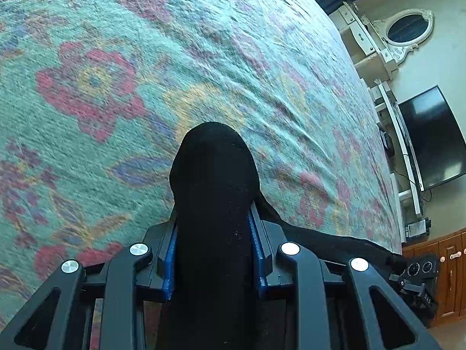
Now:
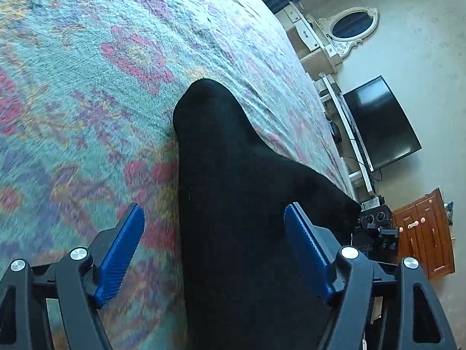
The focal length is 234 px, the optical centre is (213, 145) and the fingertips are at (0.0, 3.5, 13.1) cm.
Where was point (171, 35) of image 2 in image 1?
[161, 43]
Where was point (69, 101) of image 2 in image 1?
out of view
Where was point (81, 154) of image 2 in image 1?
out of view
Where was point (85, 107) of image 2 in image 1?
out of view
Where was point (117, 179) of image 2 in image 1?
[26, 269]
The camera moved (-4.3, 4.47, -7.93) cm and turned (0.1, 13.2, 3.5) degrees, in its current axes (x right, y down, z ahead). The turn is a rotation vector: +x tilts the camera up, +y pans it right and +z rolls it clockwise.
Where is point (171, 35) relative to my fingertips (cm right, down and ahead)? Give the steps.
Same point in image 1: (161, 43)
Lens distortion: large, but it has little effect on this depth
With the camera's turn undone = (161, 43) rotated by (-0.1, -13.2, -3.5) degrees = (93, 40)
Shift in x = 93 - 171 = -78 px
Pixels from centre = 93 - 213 = -120 px
Depth = (focal length * move right - pixels from centre * move ahead) / shift = (234 * (-4.3) - (-120) * (-7.93)) / (-78) = (-1006.2 - 951.6) / (-78) = -1957.8 / (-78) = 25.1 cm
Right of the camera: about -5.0 cm
Down from the camera: about -12.9 cm
From the fingertips = (right, down, depth) - fingertips = (-5.0, -12.9, 25.1) - (0.0, 3.5, 13.1) = (-5.0, -16.4, 12.0) cm
Is that point where the fingertips would close? no
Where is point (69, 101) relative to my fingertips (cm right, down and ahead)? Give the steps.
Same point in image 1: out of view, so can't triangulate
Depth by eye: about 12.2 cm
Right of the camera: about -8.9 cm
Down from the camera: about -2.7 cm
From the fingertips = (right, down, depth) - fingertips = (-8.9, -2.7, 12.2) - (0.0, 3.5, 13.1) = (-8.9, -6.2, -0.9) cm
Is that point where the fingertips would close? no
